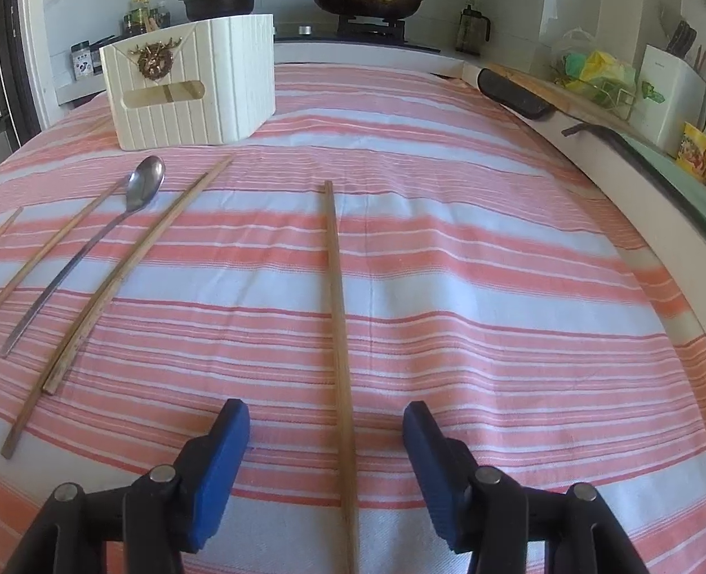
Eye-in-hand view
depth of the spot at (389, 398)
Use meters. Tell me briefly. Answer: The spot at (389, 398) lies at roughly 0.126 m from the camera.
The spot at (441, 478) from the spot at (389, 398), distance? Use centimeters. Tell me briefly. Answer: The spot at (441, 478) and the spot at (389, 398) sit about 5.4 cm from each other.
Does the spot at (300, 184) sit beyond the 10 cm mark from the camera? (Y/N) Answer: Y.
